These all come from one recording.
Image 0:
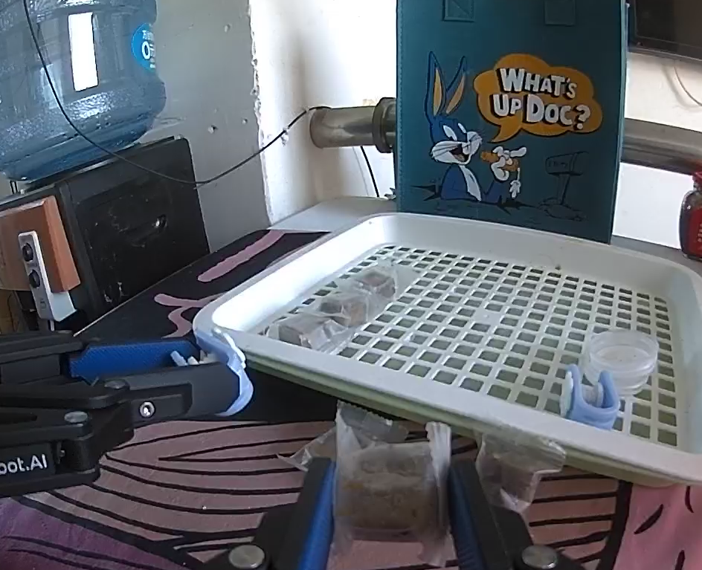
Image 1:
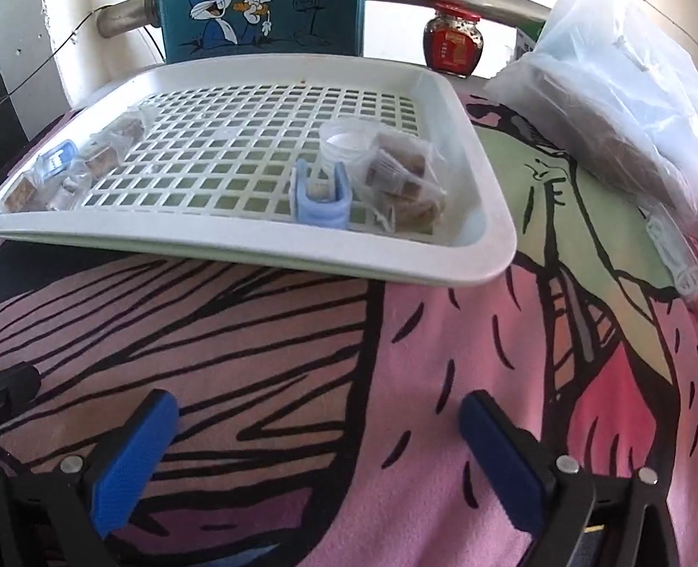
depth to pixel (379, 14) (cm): 40.1
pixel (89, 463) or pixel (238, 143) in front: pixel (89, 463)
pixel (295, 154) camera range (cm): 18.7
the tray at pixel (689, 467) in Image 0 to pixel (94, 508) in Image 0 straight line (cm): 27.3
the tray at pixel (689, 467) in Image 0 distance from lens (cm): 13.1
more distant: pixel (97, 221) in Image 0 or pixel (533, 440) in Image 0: pixel (97, 221) in Image 0
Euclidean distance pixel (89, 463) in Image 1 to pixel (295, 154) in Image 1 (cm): 18.1
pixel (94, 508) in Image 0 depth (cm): 18.3
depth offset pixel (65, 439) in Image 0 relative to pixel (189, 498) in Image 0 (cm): -9.5
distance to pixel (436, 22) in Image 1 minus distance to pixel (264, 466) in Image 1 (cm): 24.1
